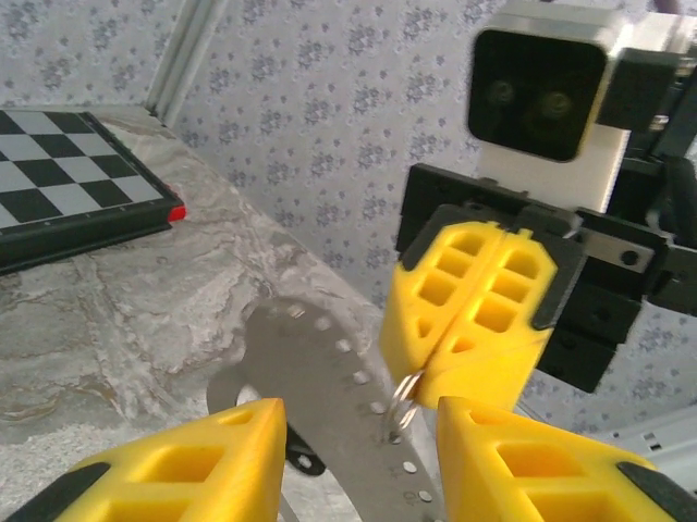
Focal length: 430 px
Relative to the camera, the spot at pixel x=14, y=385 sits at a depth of 31.2cm.
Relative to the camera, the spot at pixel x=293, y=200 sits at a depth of 76.8cm.
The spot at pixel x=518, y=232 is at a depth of 14.7cm.
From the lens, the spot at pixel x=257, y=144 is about 75.4cm away.
